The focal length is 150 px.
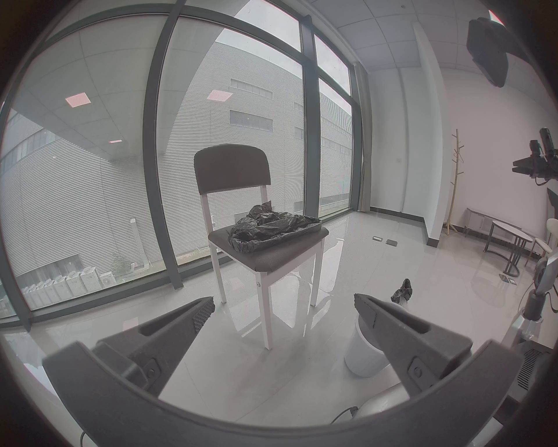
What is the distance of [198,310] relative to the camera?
0.243ft

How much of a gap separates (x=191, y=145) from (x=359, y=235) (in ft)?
6.000

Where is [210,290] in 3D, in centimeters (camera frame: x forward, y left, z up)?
(83.2, 42.1, -40.5)

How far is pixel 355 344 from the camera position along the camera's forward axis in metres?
0.366

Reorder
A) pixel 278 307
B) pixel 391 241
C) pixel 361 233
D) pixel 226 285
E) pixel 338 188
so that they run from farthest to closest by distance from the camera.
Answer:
pixel 338 188 → pixel 361 233 → pixel 391 241 → pixel 226 285 → pixel 278 307

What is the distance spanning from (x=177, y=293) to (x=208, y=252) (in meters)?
0.391

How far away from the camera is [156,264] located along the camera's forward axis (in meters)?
0.829

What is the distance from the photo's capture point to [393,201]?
241.5 centimetres

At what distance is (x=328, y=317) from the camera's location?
2.162 ft

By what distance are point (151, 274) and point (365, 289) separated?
141.8 centimetres

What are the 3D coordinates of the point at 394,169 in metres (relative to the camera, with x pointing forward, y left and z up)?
(2.248, -2.135, 1.006)

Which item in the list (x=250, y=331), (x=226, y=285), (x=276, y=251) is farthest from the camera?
(x=226, y=285)

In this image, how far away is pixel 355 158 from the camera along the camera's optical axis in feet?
8.143

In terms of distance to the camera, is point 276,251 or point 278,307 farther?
point 278,307

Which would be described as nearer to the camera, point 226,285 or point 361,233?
point 226,285

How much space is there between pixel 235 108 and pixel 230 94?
120mm

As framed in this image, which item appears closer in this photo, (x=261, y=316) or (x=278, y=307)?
(x=261, y=316)

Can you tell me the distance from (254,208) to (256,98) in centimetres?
109.7

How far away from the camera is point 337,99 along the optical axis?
182.0cm

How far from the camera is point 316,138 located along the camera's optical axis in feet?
4.772

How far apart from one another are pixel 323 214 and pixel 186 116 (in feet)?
6.313

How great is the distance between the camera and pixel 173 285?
78.4 centimetres

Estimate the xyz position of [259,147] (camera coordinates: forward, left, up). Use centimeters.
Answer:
(119.7, 16.6, 65.6)
